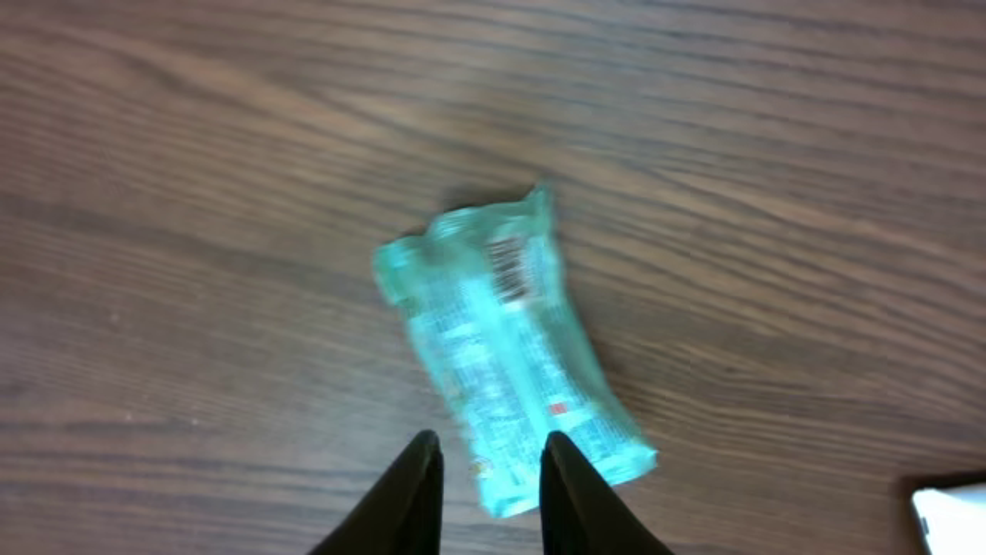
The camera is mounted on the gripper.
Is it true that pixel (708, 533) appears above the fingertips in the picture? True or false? False.
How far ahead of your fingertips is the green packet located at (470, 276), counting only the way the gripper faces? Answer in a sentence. In the pointing direction, the distance still to close between the jaws and the green packet located at (470, 276) is 94 mm.
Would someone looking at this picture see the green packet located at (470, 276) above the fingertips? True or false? True.
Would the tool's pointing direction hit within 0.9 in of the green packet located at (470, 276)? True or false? True
